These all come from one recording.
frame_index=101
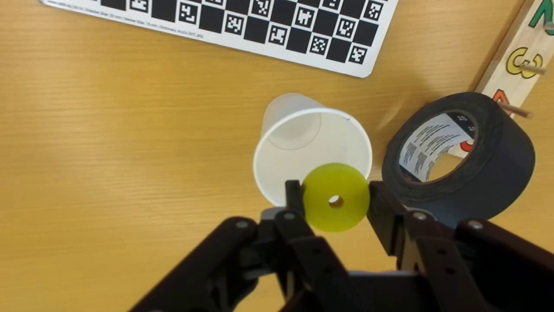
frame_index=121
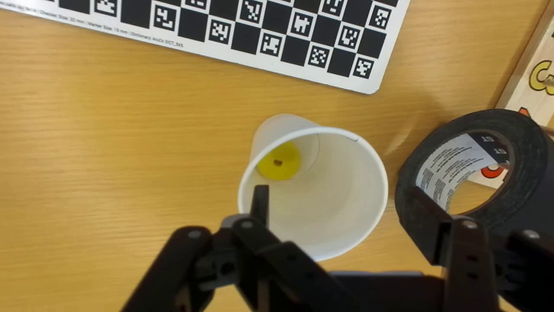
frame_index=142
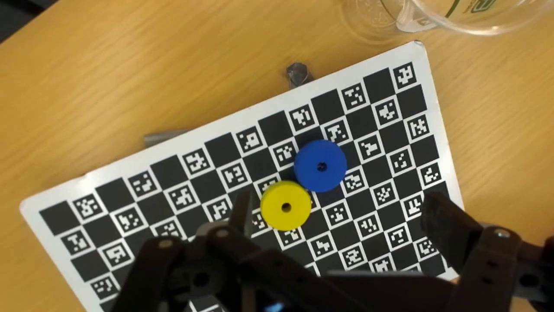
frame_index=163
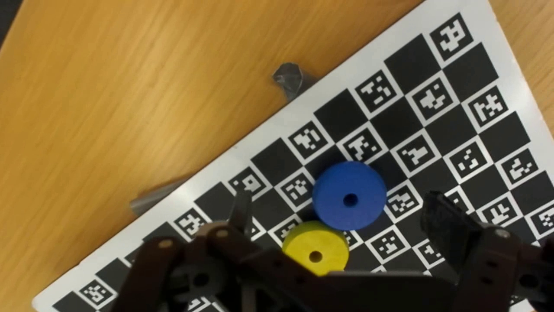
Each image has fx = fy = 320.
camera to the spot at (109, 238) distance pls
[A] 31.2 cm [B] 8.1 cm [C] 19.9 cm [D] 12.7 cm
[C]
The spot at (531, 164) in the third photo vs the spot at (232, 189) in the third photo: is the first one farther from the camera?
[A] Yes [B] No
[A]
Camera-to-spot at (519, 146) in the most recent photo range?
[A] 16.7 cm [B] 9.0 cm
[A]
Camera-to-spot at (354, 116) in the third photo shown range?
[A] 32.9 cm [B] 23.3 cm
[B]
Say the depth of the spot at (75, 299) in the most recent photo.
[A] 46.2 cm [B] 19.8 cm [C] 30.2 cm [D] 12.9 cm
[B]
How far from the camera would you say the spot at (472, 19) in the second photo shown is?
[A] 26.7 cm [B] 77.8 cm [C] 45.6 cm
[A]
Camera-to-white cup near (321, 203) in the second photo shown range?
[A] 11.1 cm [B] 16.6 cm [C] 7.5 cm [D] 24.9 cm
[D]
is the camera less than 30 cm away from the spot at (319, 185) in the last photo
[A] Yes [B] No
[A]
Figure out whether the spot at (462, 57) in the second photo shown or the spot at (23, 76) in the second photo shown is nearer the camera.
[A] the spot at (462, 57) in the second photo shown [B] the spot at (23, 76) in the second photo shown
[B]
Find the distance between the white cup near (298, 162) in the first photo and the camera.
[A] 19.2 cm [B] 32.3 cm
[B]
